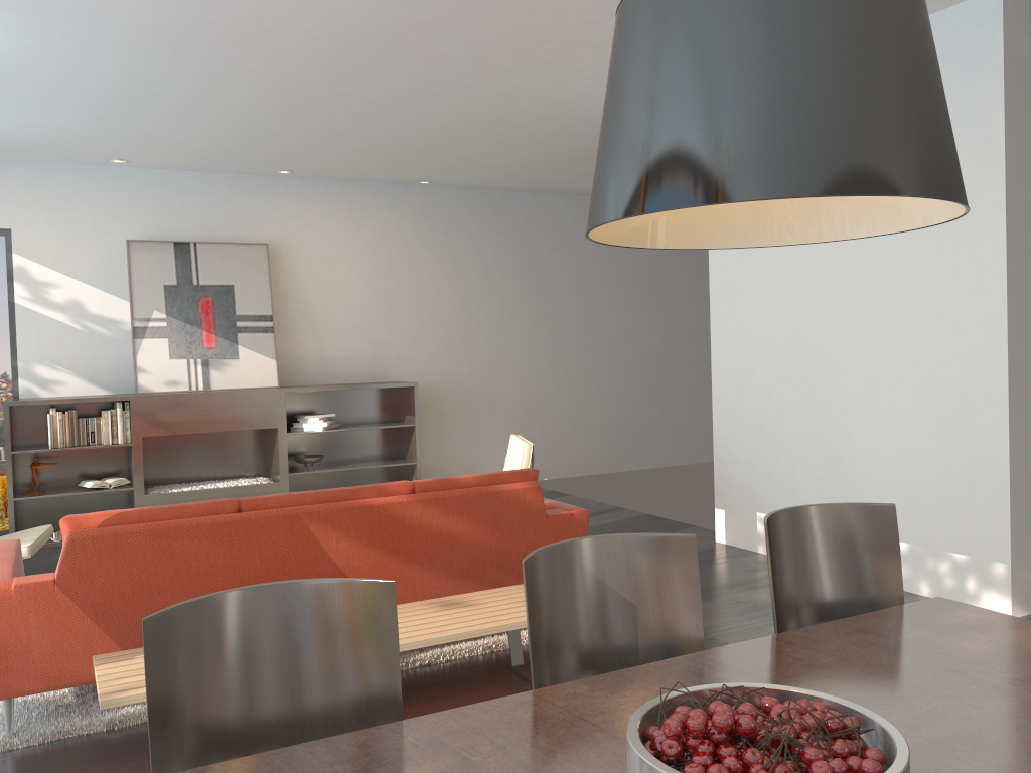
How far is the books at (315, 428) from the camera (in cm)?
815.4
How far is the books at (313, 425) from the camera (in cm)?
815.3
